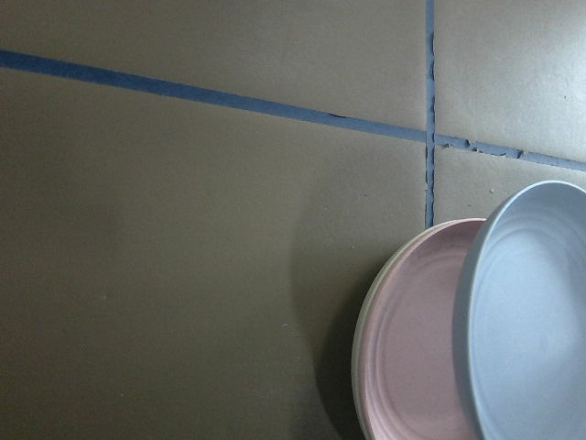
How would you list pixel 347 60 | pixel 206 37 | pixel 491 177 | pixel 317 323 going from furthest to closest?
pixel 491 177, pixel 347 60, pixel 317 323, pixel 206 37

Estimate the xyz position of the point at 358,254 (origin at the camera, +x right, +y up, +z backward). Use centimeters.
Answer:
(5.3, -2.6, -34.7)

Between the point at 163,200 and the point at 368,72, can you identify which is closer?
the point at 163,200

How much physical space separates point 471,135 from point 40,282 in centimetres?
37.7

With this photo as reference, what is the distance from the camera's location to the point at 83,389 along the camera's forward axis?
0.840 ft

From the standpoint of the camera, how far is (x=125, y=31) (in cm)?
27.6

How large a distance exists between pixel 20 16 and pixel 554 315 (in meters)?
0.422

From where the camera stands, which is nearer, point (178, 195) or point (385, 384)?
point (178, 195)

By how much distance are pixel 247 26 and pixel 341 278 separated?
0.667ft

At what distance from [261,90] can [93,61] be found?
113mm

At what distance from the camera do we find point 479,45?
1.381 ft

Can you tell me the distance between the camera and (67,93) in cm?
25.9

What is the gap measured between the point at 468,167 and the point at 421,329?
0.164m

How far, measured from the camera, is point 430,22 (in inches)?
15.47

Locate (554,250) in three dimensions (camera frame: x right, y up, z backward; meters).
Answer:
(0.204, -0.022, -0.332)

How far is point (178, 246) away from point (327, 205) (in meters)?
0.120

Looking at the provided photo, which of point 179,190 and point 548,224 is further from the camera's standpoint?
point 548,224

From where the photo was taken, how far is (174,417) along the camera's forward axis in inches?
10.96

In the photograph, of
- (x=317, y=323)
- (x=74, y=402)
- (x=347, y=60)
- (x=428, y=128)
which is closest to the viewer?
(x=74, y=402)

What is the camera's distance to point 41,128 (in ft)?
0.827

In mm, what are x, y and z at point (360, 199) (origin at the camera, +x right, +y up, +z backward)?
(55, 19, -350)

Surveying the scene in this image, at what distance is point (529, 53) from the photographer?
45.4 centimetres

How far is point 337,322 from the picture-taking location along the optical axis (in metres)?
0.335
